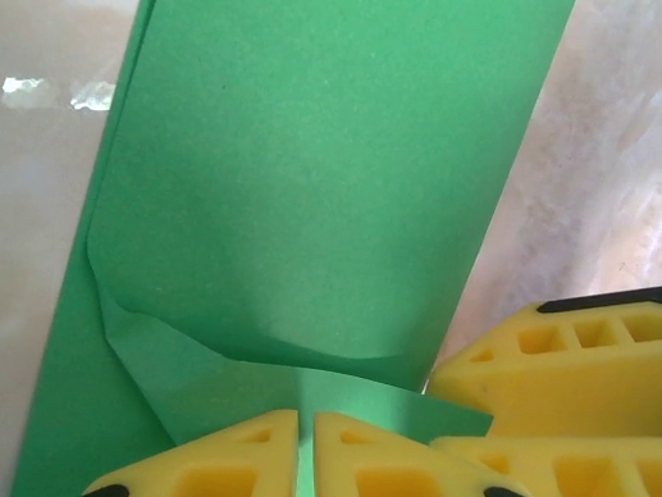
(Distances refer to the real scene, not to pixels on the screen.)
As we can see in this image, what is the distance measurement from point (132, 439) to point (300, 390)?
3.2 centimetres

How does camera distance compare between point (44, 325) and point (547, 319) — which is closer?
point (44, 325)

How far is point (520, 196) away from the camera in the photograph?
14.3cm

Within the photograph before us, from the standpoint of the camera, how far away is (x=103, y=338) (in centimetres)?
7.2

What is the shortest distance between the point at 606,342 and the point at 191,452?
0.088 meters

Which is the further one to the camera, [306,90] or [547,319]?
[547,319]

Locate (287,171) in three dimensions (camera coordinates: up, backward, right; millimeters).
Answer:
(13, -85, -7)

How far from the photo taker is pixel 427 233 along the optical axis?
11.7cm

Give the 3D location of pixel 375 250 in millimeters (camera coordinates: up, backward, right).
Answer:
(0, -107, 9)

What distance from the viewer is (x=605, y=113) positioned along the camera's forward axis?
16.4 centimetres

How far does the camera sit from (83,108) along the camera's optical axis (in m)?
0.062

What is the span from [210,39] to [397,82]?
4.0cm

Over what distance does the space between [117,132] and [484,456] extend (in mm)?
74

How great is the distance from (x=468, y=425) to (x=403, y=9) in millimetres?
88

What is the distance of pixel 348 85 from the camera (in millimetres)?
89

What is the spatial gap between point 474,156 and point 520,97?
0.071 ft

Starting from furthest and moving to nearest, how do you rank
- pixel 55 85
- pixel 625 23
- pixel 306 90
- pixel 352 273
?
pixel 625 23 → pixel 352 273 → pixel 306 90 → pixel 55 85

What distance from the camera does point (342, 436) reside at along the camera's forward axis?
80 millimetres

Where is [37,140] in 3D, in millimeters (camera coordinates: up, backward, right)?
(13, -59, -36)

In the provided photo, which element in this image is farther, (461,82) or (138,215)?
(461,82)

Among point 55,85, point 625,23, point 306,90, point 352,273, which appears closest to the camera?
point 55,85

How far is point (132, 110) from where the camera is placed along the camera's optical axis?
65 millimetres

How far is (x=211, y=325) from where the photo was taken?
8.4 centimetres
